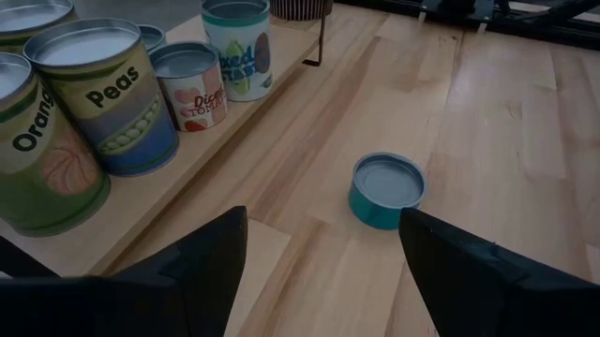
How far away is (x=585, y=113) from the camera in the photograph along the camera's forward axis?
0.398m

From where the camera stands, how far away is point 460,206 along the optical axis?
0.966 ft

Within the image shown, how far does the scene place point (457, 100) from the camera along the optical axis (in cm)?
41.2

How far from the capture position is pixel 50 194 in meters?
0.197

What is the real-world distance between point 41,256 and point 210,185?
0.456 ft

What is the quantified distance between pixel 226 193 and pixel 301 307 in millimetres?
131

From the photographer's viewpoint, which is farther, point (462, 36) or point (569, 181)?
point (462, 36)

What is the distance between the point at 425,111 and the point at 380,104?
5.9 centimetres

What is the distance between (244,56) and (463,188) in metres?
0.257

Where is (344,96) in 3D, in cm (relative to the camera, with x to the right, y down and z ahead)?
(5.8, -10.3, 41.3)

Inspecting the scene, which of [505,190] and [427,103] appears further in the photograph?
[427,103]

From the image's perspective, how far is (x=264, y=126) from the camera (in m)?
0.366

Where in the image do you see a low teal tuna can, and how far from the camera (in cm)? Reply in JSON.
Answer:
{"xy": [386, 190], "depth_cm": 27.5}

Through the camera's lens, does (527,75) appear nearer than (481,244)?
No

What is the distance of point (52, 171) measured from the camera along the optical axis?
19.2 cm

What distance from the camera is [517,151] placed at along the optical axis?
1.140 ft

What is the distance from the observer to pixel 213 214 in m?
0.283

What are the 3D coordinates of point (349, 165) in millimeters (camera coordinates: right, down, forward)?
(51, -8, 329)
